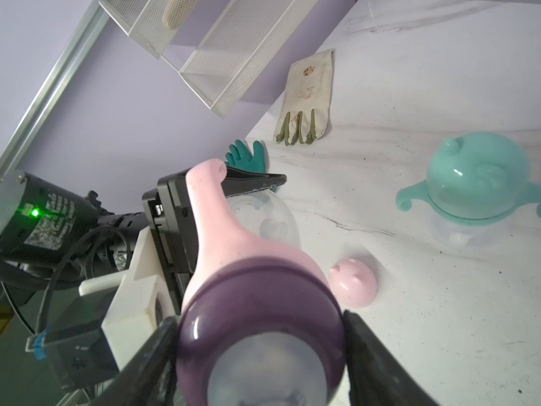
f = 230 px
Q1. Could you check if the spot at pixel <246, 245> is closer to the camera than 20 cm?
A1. Yes.

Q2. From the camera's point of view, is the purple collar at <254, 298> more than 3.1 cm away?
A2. Yes.

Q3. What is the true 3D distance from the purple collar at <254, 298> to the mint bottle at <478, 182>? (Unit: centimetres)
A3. Roughly 20.8 cm.

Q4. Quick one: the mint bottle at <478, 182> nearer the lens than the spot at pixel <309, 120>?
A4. Yes.

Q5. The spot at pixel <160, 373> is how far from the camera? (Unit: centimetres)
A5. Roughly 7.7 cm.

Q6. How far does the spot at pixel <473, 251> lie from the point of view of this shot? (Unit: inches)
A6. Roughly 12.3 in.

